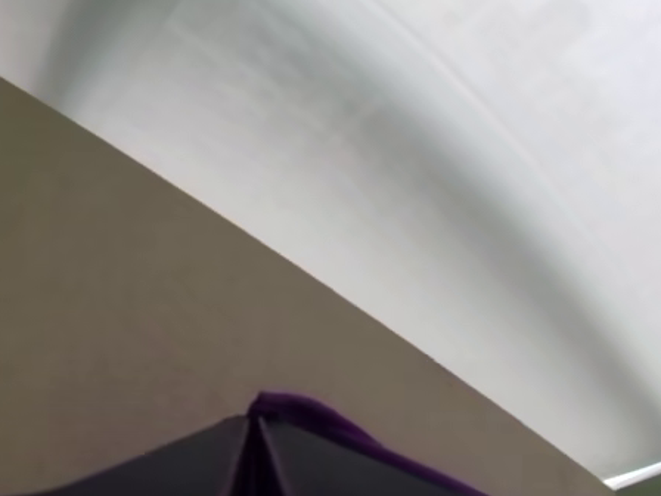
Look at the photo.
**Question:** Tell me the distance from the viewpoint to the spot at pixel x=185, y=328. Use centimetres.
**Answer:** 33.2

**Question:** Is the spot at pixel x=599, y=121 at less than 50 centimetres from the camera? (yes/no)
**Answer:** Yes

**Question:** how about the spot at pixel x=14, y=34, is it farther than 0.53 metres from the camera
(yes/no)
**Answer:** No

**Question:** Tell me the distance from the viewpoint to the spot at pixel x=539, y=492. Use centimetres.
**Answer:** 57.0

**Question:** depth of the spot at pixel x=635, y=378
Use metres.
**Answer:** 0.690

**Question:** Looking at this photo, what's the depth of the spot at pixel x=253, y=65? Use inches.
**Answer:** 15.5

